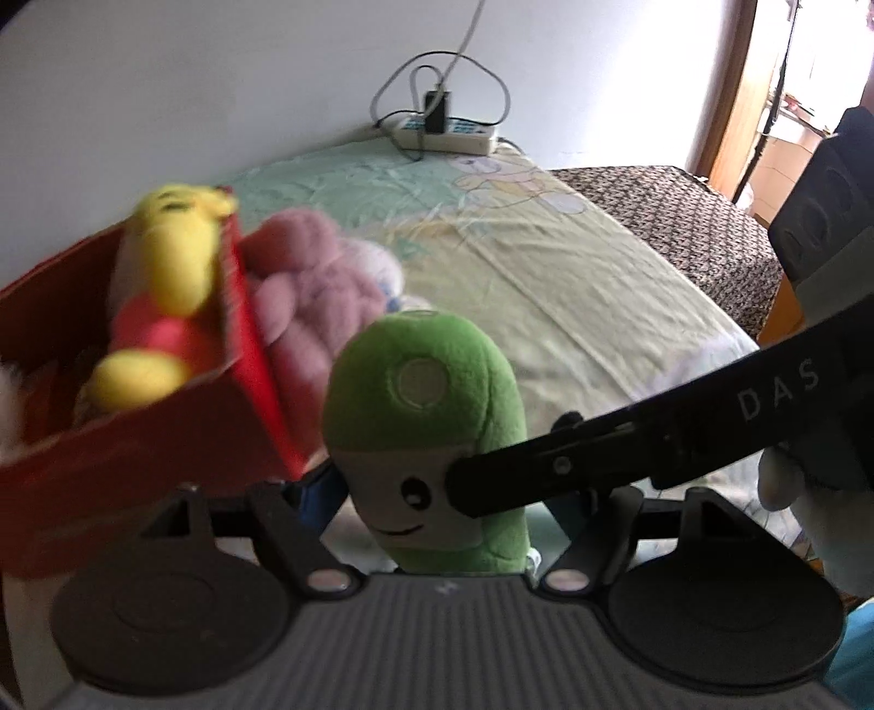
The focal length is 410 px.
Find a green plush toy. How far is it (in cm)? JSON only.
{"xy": [432, 437], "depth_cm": 11.3}
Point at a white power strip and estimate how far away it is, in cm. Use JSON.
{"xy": [448, 134], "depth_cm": 57.5}
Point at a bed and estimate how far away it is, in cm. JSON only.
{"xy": [547, 262], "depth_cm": 41.3}
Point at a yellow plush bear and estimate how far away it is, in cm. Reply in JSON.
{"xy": [170, 273], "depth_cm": 15.0}
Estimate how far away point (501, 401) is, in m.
0.12
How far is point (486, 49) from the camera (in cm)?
59.5
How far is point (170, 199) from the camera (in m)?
0.17
